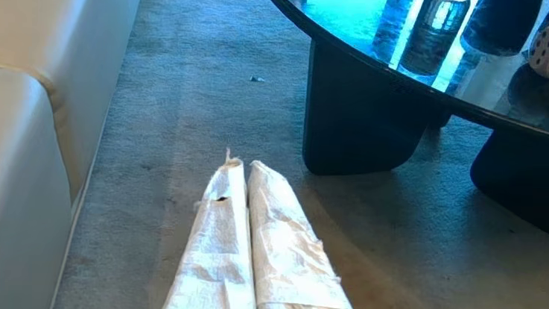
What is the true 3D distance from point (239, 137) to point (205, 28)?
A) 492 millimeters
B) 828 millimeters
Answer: A
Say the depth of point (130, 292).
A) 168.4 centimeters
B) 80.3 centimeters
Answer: B
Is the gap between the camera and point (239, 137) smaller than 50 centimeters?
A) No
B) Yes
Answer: A
